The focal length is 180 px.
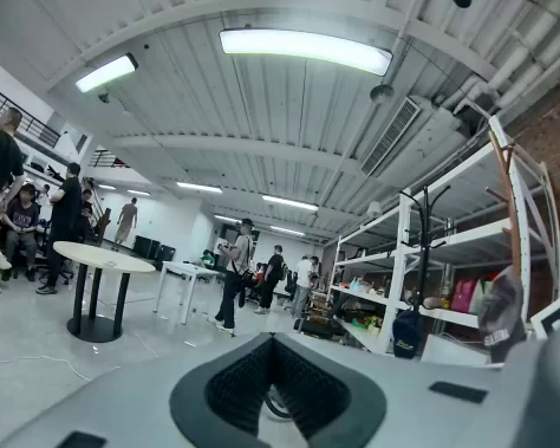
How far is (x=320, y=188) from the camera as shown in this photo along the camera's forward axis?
150.47 inches

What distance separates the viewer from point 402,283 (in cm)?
123.8

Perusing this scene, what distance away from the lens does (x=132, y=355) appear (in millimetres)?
1011

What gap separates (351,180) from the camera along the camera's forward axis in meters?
3.223

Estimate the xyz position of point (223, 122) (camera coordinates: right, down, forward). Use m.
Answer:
(-0.829, -1.561, 2.487)

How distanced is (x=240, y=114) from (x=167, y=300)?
3333mm

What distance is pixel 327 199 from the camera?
4.232 m

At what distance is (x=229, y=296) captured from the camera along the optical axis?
2309mm

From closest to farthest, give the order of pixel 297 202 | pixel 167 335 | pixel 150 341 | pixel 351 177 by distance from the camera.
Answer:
pixel 150 341
pixel 167 335
pixel 351 177
pixel 297 202

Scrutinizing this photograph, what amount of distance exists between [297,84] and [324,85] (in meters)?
0.288

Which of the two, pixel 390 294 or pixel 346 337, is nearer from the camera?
pixel 390 294

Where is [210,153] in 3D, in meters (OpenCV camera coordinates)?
(-1.358, -1.441, 3.344)

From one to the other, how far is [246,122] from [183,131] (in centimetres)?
127.4

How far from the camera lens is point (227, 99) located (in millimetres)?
2063

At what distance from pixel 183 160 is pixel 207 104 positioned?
79.87 inches

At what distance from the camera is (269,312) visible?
162.37 inches

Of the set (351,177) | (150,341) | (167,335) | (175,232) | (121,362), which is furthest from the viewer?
(175,232)

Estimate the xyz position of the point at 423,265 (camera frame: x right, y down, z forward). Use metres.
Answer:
(0.806, 0.211, 0.836)

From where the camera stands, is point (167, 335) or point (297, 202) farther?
point (297, 202)

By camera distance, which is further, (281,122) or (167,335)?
(281,122)

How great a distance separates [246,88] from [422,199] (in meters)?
2.161

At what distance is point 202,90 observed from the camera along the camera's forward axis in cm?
193.3

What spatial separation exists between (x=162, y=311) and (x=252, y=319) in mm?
1691
